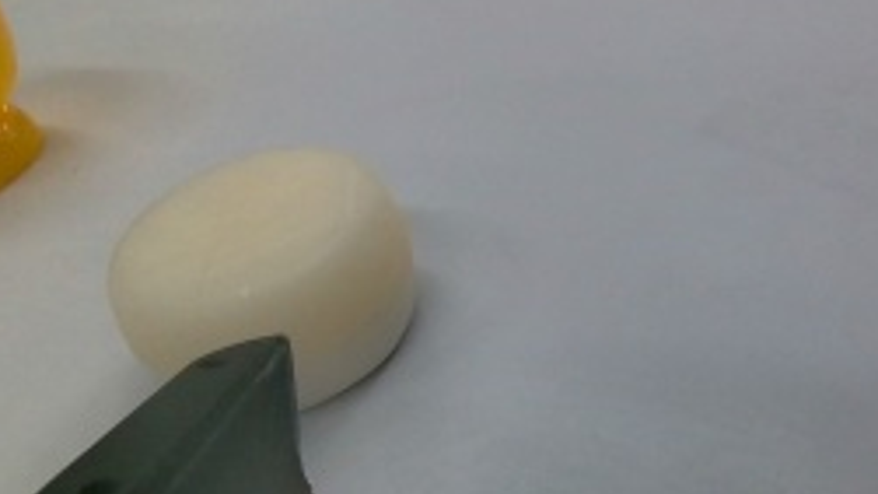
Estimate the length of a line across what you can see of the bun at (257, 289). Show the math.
Physical span ~ 6.4 cm
Edges: (135, 351), (404, 217)
Span in pixels = sqrt((404 - 135)**2 + (351 - 217)**2) = 301 px
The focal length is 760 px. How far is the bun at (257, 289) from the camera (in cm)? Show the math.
Distance = focal length * physical span / span in pixels = 760 * 6.4 / 301 = 16.2 cm
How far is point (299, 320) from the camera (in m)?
0.155
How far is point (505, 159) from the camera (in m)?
0.236
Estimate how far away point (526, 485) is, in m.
0.152
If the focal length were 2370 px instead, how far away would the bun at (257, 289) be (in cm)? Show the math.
Distance = focal length * physical span / span in pixels = 2370 * 6.4 / 301 = 50.4 cm
